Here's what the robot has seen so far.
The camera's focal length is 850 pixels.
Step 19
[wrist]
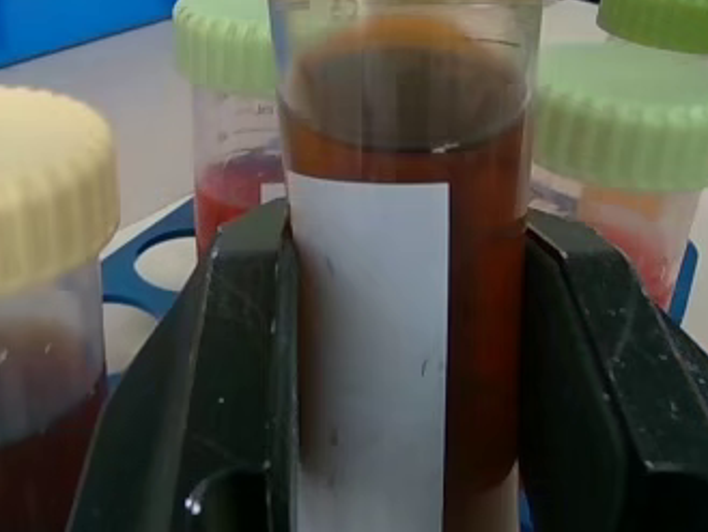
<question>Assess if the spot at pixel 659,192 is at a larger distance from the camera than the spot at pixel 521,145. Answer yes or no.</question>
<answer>yes</answer>
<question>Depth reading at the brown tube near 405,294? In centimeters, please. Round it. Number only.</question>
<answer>8</answer>
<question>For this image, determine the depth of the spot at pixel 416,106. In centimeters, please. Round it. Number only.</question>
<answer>7</answer>
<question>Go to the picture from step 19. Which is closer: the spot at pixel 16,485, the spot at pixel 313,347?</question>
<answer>spot at pixel 313,347</answer>
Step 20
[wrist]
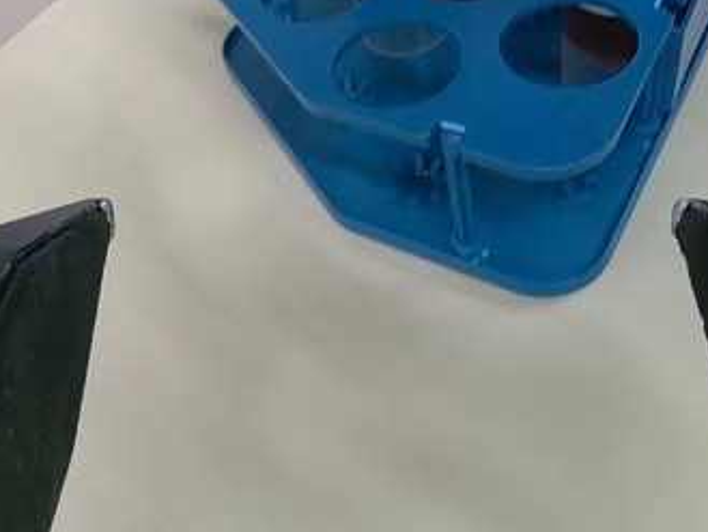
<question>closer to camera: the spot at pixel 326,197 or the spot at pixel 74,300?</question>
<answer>spot at pixel 74,300</answer>
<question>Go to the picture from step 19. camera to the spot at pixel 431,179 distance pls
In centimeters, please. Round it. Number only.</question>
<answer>7</answer>
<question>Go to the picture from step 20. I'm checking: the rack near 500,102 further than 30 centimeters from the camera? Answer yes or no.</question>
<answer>no</answer>
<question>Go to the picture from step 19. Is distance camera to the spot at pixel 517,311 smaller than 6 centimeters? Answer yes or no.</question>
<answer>no</answer>
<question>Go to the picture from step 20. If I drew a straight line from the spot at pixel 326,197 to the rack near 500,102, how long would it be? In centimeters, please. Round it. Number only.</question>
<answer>6</answer>
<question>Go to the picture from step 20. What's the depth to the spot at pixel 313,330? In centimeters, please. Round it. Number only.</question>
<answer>21</answer>
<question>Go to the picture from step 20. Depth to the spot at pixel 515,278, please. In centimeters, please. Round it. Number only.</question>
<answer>19</answer>
